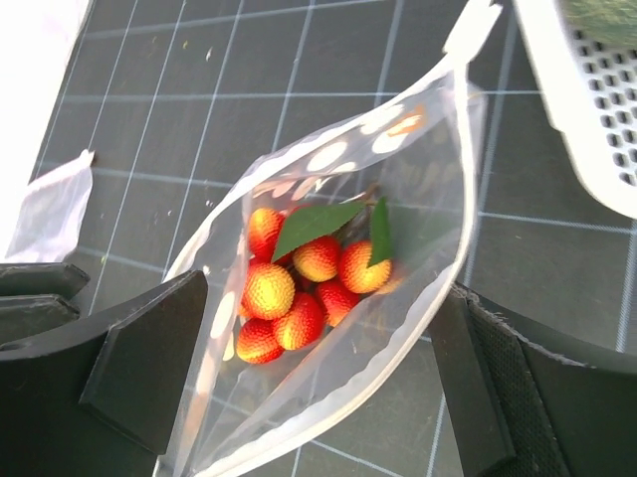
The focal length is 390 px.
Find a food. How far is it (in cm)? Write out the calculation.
Location: (361, 278)
Edge pixels: (343, 251), (380, 285)
Size in pixels = √((380 - 343)² + (285 - 251)²) = 50 px
Physical size ≈ 3.9 cm
Depth = focal length · physical size / size in pixels = 390 · 3.9 / 50 = 30.4 cm
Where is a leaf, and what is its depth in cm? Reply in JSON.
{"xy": [381, 240], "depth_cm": 30.9}
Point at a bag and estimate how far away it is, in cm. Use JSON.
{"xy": [244, 414], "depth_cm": 35.6}
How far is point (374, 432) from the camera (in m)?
0.312
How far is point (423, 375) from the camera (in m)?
0.306
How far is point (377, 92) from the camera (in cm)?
37.5
